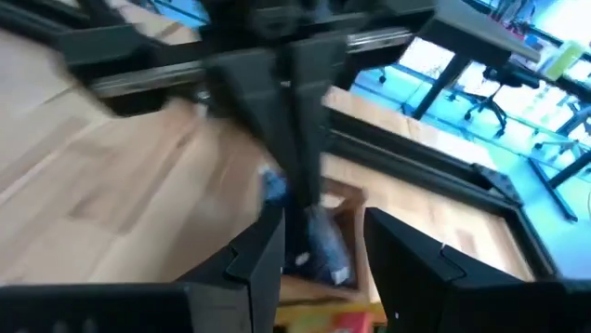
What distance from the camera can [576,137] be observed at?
287.5 centimetres

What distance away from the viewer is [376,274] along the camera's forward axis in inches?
3.62

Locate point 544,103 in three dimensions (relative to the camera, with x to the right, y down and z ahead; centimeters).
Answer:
(254.4, -64.3, 300.8)

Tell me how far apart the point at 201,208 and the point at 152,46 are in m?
0.14

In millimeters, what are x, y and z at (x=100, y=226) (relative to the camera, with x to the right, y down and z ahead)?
(-139, 43, 216)

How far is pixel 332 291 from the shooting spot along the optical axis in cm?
18.6

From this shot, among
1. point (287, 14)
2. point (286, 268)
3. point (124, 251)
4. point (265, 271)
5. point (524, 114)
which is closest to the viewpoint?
point (265, 271)

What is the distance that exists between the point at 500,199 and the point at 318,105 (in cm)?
36.9

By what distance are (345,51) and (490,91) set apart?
358.4cm

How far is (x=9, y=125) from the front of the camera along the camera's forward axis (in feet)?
0.82

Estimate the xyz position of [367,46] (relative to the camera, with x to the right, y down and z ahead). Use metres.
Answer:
(0.041, -0.069, 0.171)

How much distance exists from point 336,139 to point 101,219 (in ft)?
0.85

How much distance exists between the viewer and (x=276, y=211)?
101 millimetres

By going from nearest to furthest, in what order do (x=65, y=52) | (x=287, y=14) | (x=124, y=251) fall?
1. (x=65, y=52)
2. (x=287, y=14)
3. (x=124, y=251)

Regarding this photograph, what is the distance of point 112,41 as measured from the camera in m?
0.13

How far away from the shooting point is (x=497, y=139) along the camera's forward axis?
2.89 metres

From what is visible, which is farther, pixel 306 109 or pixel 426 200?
pixel 426 200

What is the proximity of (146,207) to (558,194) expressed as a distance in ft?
10.66

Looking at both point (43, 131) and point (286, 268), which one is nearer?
point (286, 268)

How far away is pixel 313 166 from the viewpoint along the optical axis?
14.6cm

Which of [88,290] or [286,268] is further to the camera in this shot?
[286,268]

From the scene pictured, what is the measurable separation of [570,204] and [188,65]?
329.3 cm

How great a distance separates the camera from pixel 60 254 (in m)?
0.20
